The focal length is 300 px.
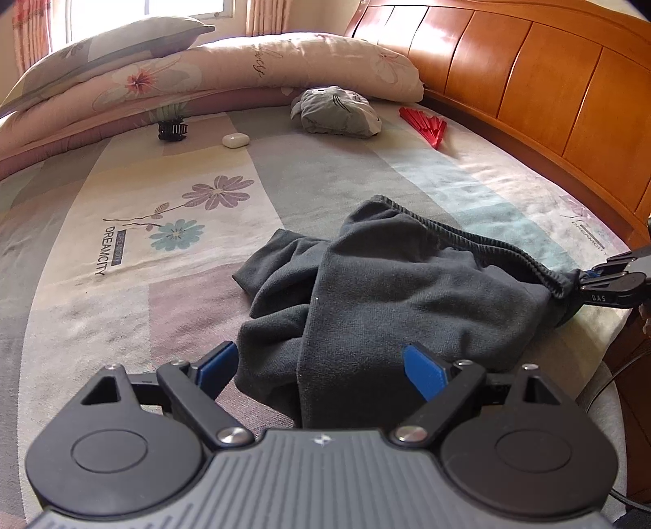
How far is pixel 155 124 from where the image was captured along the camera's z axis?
676mm

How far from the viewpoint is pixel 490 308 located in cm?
18.4

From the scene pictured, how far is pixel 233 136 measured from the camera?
551 mm

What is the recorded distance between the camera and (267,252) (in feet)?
1.008

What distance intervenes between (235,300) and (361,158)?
1.280ft

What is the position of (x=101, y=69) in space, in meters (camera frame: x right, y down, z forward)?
(-0.619, -0.576, 0.526)

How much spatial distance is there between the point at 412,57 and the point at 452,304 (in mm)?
1266

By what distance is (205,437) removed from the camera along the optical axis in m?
0.061

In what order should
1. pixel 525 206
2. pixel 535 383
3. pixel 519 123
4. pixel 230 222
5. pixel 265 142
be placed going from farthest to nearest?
pixel 519 123 → pixel 265 142 → pixel 525 206 → pixel 230 222 → pixel 535 383

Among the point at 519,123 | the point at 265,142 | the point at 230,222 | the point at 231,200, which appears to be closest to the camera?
the point at 230,222

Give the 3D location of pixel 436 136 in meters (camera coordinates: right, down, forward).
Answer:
(0.290, -0.352, 0.676)

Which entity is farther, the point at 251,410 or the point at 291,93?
the point at 291,93

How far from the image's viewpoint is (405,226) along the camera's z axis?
23.0 cm

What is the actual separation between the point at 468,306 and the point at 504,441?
140mm

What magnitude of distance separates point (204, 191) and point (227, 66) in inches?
18.42

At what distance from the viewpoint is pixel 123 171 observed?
479mm

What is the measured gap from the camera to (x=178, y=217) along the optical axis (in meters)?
0.382

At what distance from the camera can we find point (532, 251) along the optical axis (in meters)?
0.380

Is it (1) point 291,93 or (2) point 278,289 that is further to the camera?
(1) point 291,93

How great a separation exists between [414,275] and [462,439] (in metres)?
0.144

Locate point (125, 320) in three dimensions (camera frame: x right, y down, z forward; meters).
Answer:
(-0.196, 0.046, 0.255)

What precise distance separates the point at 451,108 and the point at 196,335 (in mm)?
1057

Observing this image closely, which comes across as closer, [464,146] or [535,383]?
[535,383]
